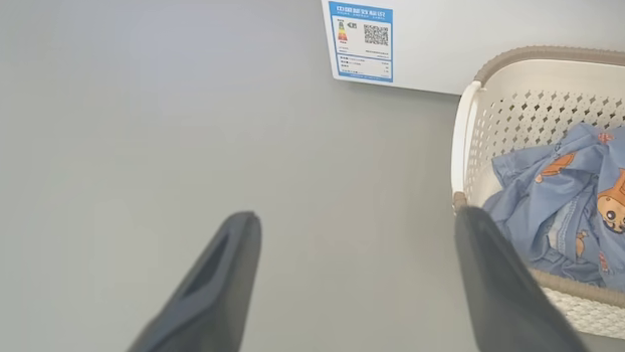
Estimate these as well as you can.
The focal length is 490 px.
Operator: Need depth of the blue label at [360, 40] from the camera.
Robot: Around 51 centimeters.
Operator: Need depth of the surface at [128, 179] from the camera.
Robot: Around 57 centimeters.
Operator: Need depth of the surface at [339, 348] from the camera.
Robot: Around 45 centimeters.
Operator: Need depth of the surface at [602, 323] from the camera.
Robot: Around 36 centimeters.
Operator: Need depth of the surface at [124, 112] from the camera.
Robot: Around 61 centimeters.
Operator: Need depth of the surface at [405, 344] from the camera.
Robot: Around 44 centimeters.
